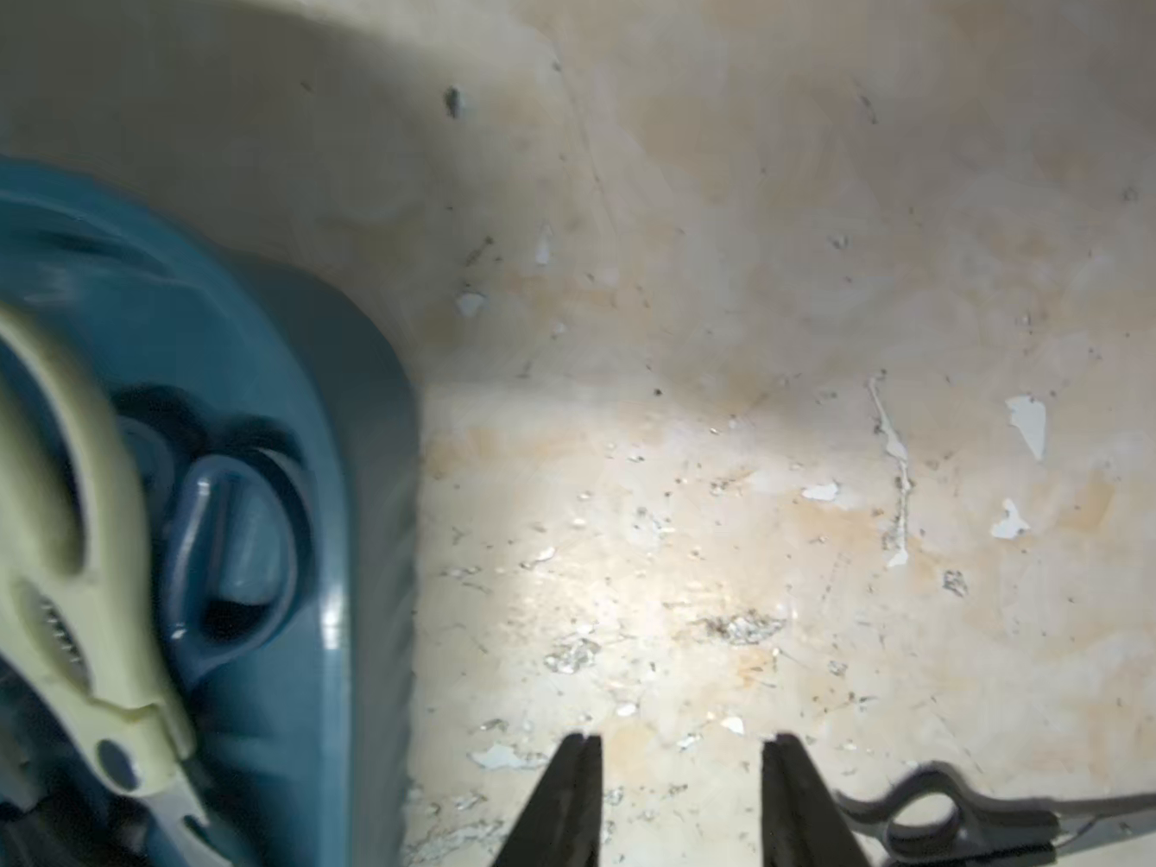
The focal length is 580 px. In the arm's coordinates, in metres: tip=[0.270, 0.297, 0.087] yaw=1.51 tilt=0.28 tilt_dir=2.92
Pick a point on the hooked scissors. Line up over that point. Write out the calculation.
Hooked scissors: pixel (27, 559)
Spot straight below the gripper: (649, 572)
Gap right in the image: about -0.141 m
Gap up in the image: about 0.017 m
Image right, in the arm's axes = (cos(yaw), sin(yaw)) = (cos(1.51), sin(1.51)) = (0.061, 0.998)
Image up, in the arm's axes = (-sin(yaw), cos(yaw)) = (-0.998, 0.061)
Move = gap right * image right + gap up * image up = -0.141 * (0.061, 0.998) + 0.017 * (-0.998, 0.061) = (-0.026, -0.140) m
Target = tip + move = (0.270, 0.297) + (-0.026, -0.140) = (0.244, 0.157) m
Distance to move = sqrt((-0.026)^2 + (-0.140)^2) = 0.142 m
Lined up to begin with (within 0.02 m)? 0.142 >= 0.02, so no
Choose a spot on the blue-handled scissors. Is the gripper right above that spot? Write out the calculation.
Blue-handled scissors: pixel (223, 501)
Spot straight below the gripper: (649, 572)
Gap right in the image: about -0.109 m
Gap up in the image: about 0.025 m
Image right, in the arm's axes = (cos(yaw), sin(yaw)) = (cos(1.51), sin(1.51)) = (0.061, 0.998)
Image up, in the arm's axes = (-sin(yaw), cos(yaw)) = (-0.998, 0.061)
Move = gap right * image right + gap up * image up = -0.109 * (0.061, 0.998) + 0.025 * (-0.998, 0.061) = (-0.032, -0.107) m
Target = tip + move = (0.270, 0.297) + (-0.032, -0.107) = (0.238, 0.190) m
Distance to move = sqrt((-0.032)^2 + (-0.107)^2) = 0.112 m
Lined up (within 0.02 m)? 0.112 >= 0.02, so no
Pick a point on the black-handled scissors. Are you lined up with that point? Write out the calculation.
Black-handled scissors: pixel (994, 839)
Spot straight below the gripper: (649, 572)
Gap right in the image: about 0.115 m
Gap up in the image: about -0.089 m
Image right, in the arm's axes = (cos(yaw), sin(yaw)) = (cos(1.51), sin(1.51)) = (0.061, 0.998)
Image up, in the arm's axes = (-sin(yaw), cos(yaw)) = (-0.998, 0.061)
Move = gap right * image right + gap up * image up = 0.115 * (0.061, 0.998) + (-0.089) * (-0.998, 0.061) = (0.096, 0.109) m
Target = tip + move = (0.270, 0.297) + (0.096, 0.109) = (0.366, 0.406) m
Distance to move = sqrt(0.096^2 + 0.109^2) = 0.145 m
Lined up (within 0.02 m)? 0.145 >= 0.02, so no
